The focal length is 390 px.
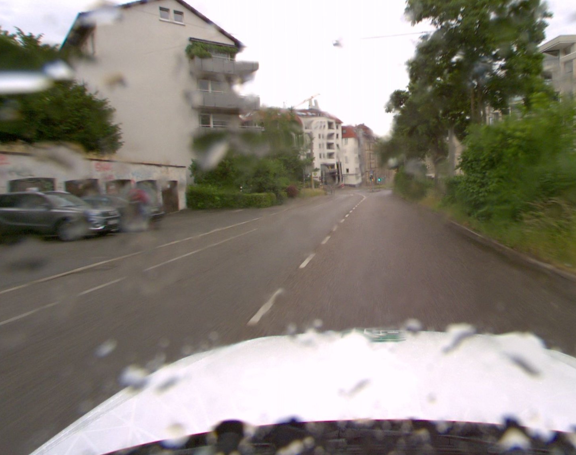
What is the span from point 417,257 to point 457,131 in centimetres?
1624

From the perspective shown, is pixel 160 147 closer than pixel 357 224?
No

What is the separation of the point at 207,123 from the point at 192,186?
10.9 m

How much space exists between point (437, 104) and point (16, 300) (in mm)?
13551

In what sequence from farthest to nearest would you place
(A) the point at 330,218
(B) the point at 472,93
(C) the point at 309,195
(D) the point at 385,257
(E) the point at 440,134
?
1. (C) the point at 309,195
2. (E) the point at 440,134
3. (A) the point at 330,218
4. (B) the point at 472,93
5. (D) the point at 385,257

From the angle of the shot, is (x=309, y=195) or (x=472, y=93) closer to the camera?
(x=472, y=93)

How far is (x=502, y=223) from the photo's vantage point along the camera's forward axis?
28.5 feet

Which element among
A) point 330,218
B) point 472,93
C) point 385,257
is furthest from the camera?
point 330,218

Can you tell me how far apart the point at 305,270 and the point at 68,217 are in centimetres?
979

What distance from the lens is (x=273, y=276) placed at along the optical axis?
22.6 feet

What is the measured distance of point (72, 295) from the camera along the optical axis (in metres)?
7.09

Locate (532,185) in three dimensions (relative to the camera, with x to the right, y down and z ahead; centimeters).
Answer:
(469, -76, 663)

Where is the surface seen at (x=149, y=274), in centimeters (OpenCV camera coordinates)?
(-256, 85, 847)

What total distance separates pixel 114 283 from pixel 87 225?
6.90 m

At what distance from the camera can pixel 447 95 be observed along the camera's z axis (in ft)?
48.8

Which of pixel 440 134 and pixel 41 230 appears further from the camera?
pixel 440 134

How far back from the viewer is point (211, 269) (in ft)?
26.6

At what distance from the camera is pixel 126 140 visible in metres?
31.5

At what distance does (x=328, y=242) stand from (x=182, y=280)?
427 centimetres

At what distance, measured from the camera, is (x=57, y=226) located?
556 inches

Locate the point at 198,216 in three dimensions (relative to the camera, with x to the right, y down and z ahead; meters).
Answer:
(-5.04, -0.77, 24.88)

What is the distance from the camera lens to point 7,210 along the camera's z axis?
14.4 m

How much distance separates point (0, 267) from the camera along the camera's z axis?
9959 mm
